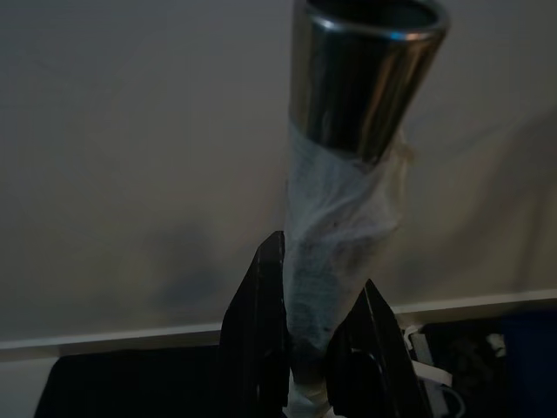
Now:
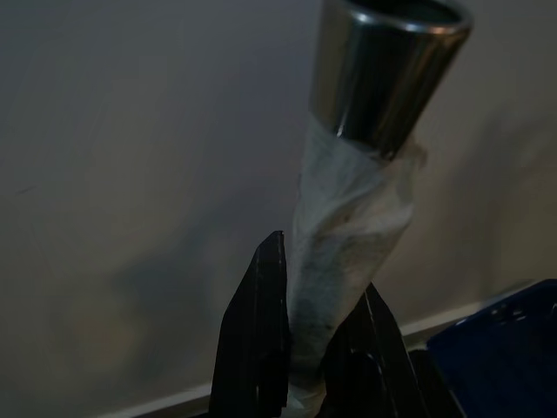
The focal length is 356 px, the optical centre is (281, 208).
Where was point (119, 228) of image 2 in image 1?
[194, 202]
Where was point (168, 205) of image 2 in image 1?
[227, 192]
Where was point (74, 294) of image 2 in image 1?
[158, 240]
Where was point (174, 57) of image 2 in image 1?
[245, 109]
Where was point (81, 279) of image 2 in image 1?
[165, 231]
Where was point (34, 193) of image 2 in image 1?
[150, 176]
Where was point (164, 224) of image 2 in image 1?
[223, 203]
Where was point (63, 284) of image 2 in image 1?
[153, 232]
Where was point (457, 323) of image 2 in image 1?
[442, 312]
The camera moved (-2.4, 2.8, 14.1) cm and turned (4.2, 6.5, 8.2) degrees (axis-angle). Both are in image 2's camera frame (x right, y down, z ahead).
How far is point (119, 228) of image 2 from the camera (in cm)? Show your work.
In image 1: (194, 202)
Lens distortion: small
Corrected for the turn = (194, 202) rotated by (-4.2, -6.5, -8.2) degrees = (152, 244)
Disparity in x = 152 - 119 = 33 px
Pixels from centre = 152 - 281 = -129 px
Depth = (focal length * move right - pixels from centre * move ahead) / disparity = (356 * (-2.4) - (-129) * 14.1) / 33 = (-854.4 - (-1818.9)) / 33 = 964.5 / 33 = 29.2 cm
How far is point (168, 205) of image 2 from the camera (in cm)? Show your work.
In image 1: (227, 192)
Lens distortion: small
Corrected for the turn = (227, 192) rotated by (-4.2, -6.5, -8.2) degrees = (185, 229)
Disparity in y = 229 - 205 = 24 px
Pixels from centre = 229 - 208 = 21 px
Depth = (focal length * move down - pixels from centre * move ahead) / disparity = (356 * 2.8 - 21 * 14.1) / 24 = (996.8 - 296.1) / 24 = 700.7 / 24 = 29.2 cm
